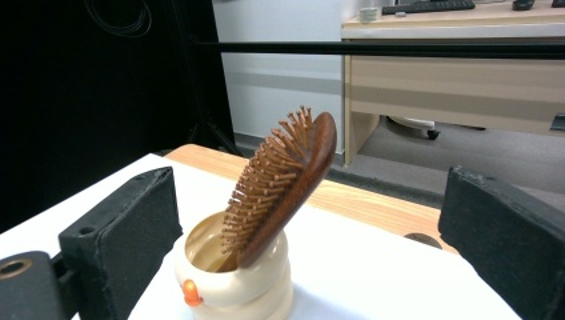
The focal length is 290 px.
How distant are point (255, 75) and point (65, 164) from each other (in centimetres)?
99.7

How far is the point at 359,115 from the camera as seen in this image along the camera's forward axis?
62.70 inches

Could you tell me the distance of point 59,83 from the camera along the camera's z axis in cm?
115.5

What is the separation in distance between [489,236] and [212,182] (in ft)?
1.550

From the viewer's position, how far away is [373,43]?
96.1 centimetres

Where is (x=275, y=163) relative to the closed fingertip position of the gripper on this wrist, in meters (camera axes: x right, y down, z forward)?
(-0.013, -0.004, 0.076)

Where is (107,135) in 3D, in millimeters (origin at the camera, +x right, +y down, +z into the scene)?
(-820, -114, 1354)

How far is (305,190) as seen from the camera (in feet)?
0.557

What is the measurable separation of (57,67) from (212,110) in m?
0.684

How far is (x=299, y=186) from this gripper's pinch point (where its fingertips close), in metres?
0.060

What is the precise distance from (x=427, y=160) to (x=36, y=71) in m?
1.825

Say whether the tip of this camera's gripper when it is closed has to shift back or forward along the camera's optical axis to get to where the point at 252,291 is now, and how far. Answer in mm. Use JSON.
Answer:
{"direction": "forward", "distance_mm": 118}

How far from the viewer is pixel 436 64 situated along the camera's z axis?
115.9 centimetres

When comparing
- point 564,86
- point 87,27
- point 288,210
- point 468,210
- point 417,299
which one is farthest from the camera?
point 87,27

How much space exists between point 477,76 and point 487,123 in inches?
8.05

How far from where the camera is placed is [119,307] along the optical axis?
0.065 meters

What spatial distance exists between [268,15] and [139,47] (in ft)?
2.081

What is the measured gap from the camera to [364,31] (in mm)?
1188

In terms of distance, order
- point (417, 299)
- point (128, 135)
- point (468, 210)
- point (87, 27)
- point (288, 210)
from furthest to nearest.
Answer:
point (128, 135)
point (87, 27)
point (417, 299)
point (288, 210)
point (468, 210)

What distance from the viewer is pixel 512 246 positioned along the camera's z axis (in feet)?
0.224

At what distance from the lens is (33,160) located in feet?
3.755

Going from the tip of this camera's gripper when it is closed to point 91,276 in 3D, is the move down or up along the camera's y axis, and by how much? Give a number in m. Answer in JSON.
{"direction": "down", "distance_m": 0.018}

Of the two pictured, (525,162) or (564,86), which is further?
(525,162)

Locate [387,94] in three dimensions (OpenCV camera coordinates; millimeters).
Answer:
(486, -303, 1334)

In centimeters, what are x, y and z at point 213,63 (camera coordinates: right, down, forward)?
(-33.4, -47.4, 142.3)

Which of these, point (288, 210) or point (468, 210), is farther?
point (288, 210)
